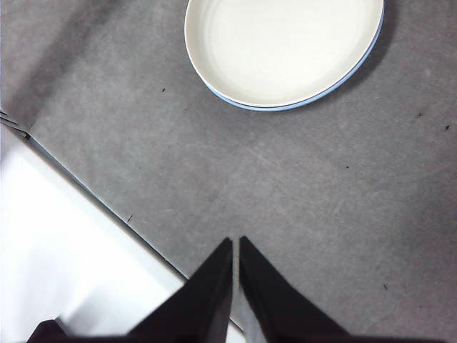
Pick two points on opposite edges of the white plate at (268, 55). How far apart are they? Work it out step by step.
Actual size ~ 18.4 cm
Edges: (188, 55), (367, 55)
Size in pixels = 367 - 188 = 179 px
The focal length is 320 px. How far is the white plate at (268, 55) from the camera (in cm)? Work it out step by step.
Distance = focal length * actual size / size in pixels = 320 * 18.4 / 179 = 32.9 cm
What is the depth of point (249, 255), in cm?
10.4
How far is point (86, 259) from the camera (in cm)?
37.2
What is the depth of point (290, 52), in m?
0.342
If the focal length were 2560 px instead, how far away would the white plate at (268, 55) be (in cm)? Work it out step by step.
Distance = focal length * actual size / size in pixels = 2560 * 18.4 / 179 = 263.2 cm
